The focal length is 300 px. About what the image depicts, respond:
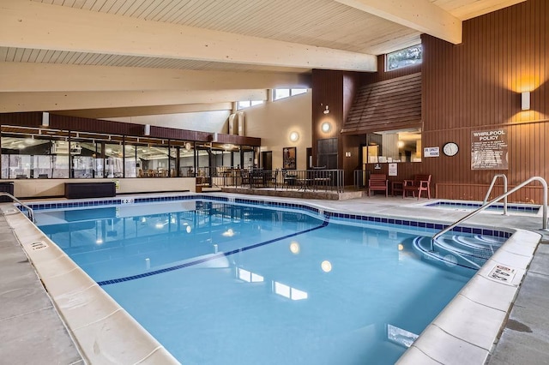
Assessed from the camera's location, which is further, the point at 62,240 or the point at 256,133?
the point at 256,133

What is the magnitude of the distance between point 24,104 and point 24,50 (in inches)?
152

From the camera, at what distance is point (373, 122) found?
9.97 meters

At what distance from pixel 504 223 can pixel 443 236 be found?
86 cm

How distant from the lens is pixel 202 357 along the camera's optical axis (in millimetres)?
1804

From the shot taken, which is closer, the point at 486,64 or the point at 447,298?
the point at 447,298

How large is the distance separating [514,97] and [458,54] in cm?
183

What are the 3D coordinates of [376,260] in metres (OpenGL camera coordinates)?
(1.28, -0.99, -3.73)

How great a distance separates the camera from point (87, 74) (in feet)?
23.6

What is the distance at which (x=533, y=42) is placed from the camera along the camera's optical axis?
686cm

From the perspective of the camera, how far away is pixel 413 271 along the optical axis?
3.33 m

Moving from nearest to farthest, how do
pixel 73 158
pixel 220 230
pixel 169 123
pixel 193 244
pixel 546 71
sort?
pixel 193 244
pixel 220 230
pixel 546 71
pixel 73 158
pixel 169 123

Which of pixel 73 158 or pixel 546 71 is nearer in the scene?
pixel 546 71

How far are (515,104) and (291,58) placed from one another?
553 centimetres

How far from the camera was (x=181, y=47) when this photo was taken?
231 inches

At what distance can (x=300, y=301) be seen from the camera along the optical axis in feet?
8.50

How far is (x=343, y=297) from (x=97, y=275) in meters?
2.62

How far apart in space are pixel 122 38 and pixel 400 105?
26.5 feet

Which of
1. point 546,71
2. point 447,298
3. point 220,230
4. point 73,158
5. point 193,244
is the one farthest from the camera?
point 73,158

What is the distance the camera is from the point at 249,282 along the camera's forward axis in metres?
3.02

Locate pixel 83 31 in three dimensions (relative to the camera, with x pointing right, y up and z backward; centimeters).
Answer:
(-314, 249, -487)

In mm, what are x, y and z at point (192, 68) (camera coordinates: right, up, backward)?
(-2368, 3285, -8539)

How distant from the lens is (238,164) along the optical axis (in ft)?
52.6
